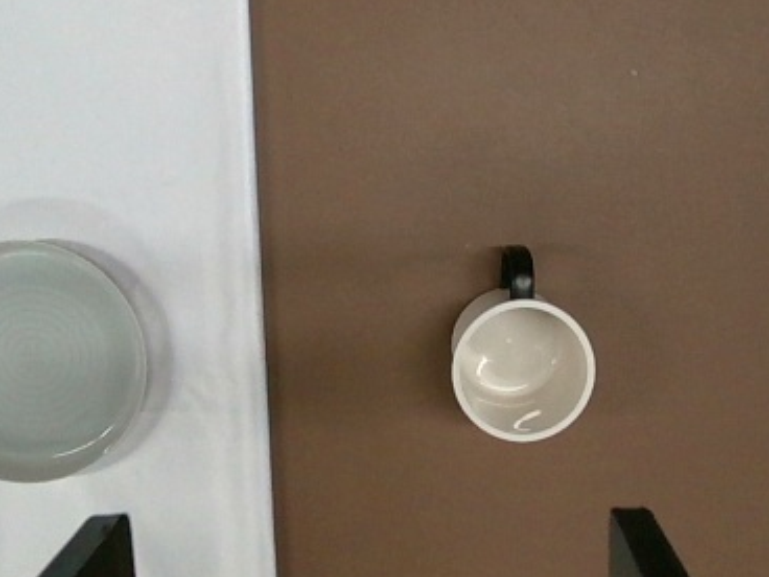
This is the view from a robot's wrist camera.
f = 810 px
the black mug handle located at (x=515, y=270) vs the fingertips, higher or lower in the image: higher
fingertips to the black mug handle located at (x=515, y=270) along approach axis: 415 millimeters
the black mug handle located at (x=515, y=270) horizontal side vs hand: right
